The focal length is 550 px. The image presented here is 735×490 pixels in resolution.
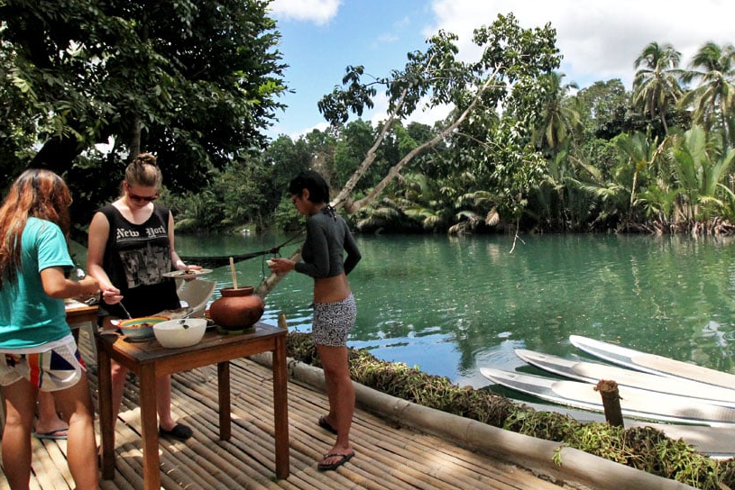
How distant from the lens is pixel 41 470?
2743 millimetres

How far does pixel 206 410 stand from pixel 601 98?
46.5 metres

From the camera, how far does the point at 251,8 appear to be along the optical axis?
28.2 feet

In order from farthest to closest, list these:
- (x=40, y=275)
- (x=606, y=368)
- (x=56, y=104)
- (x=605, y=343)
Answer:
(x=605, y=343) → (x=606, y=368) → (x=56, y=104) → (x=40, y=275)

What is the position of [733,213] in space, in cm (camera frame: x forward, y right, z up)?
(2331, 1570, 138)

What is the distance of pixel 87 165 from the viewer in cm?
896

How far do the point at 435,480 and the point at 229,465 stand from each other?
102 centimetres

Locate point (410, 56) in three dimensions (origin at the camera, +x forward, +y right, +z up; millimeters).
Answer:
(9546, 761, 3300)

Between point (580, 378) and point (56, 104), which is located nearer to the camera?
point (56, 104)

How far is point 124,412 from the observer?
3.56 metres

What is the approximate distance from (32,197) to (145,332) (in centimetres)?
71

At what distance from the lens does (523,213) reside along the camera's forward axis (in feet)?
100

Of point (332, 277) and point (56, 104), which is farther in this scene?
point (56, 104)

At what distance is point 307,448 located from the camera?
3017 mm

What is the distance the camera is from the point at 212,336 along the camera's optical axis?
2540 mm

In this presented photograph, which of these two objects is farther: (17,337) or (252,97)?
(252,97)

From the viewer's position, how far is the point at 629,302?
1190 cm

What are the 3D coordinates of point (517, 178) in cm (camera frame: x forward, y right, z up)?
(956, 262, 116)

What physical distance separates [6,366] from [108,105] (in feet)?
14.2

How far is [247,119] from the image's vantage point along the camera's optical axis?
8521 mm

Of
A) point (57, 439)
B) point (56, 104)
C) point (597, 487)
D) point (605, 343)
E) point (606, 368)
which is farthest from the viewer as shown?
point (605, 343)

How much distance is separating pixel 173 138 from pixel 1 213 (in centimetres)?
639

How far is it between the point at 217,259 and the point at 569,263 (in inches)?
540
